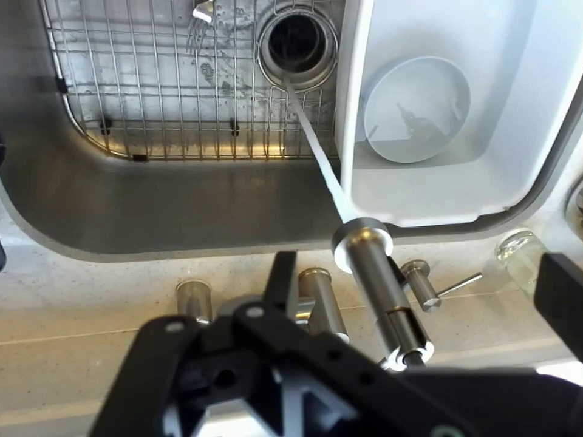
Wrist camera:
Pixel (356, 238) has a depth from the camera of 37 centimeters.
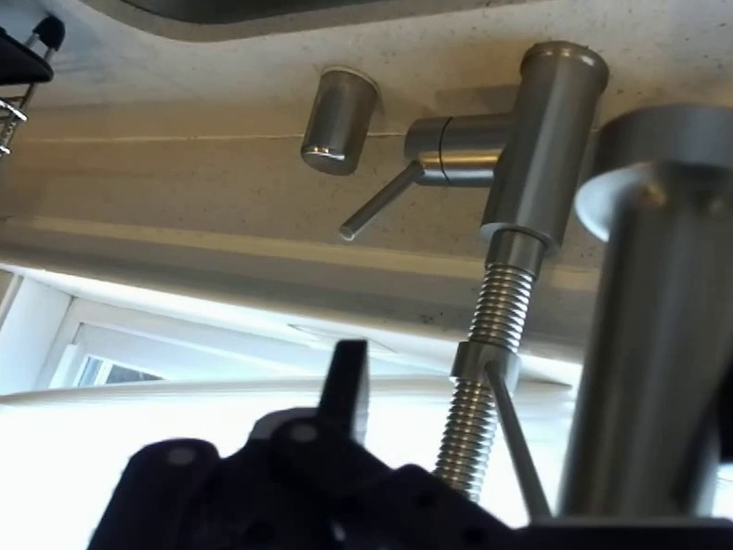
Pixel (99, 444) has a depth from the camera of 77 centimeters.
